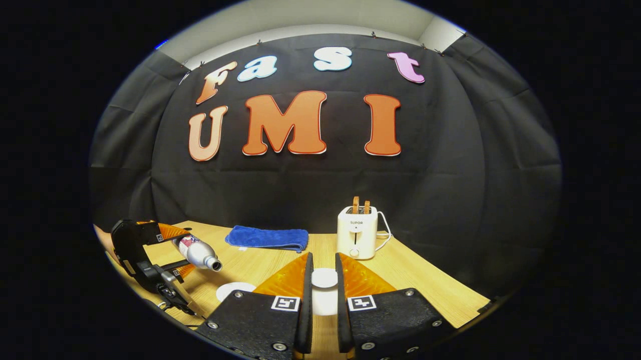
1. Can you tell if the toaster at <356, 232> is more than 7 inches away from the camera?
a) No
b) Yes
b
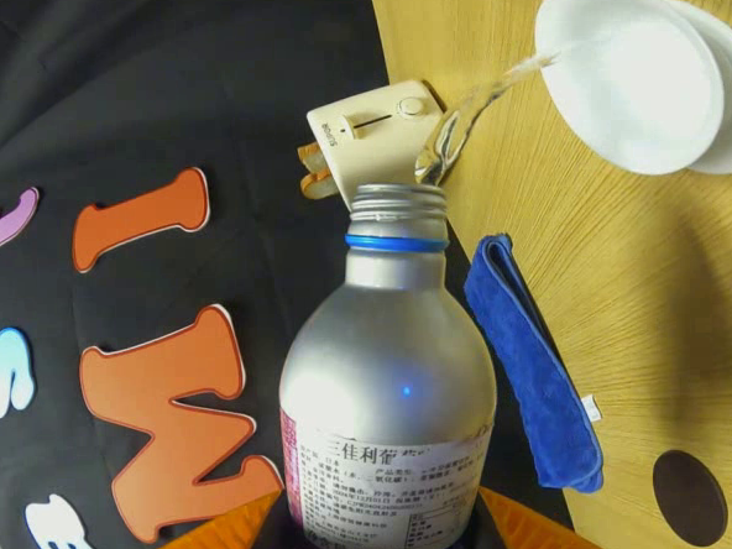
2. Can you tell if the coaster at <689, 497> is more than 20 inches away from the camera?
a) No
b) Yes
a
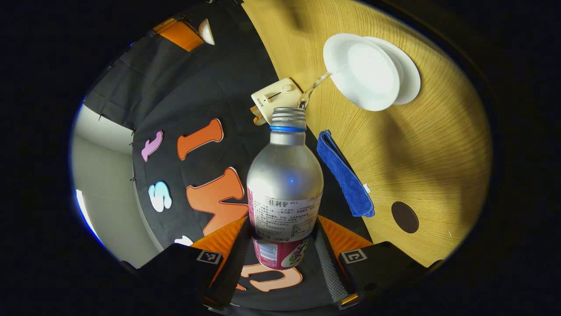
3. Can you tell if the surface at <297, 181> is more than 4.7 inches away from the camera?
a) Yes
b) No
b
